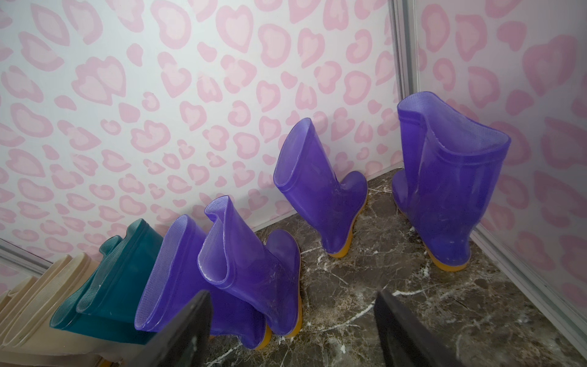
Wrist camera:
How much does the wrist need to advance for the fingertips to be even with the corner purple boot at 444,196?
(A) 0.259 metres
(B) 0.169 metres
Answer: (B)
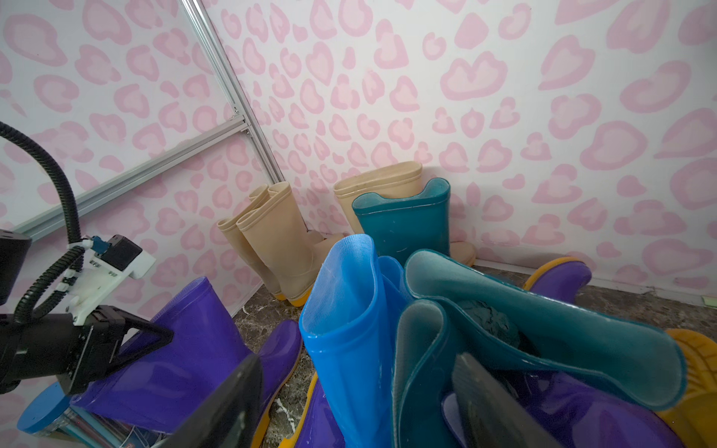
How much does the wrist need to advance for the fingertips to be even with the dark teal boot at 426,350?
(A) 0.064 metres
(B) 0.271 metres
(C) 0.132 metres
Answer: (A)
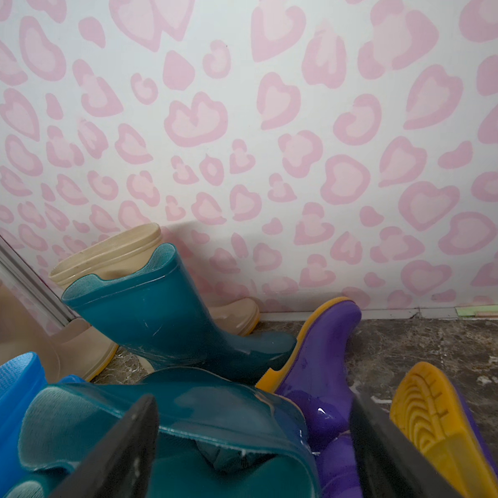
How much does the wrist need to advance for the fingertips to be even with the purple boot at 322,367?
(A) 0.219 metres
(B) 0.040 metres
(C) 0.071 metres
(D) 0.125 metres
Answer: (A)
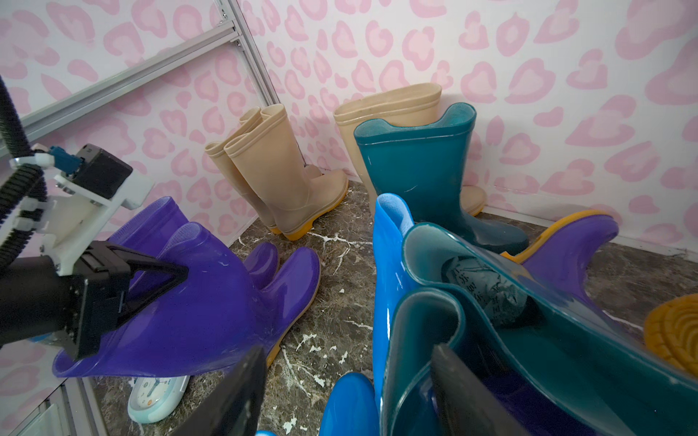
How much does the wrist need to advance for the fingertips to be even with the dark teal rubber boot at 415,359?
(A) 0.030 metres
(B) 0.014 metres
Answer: (A)
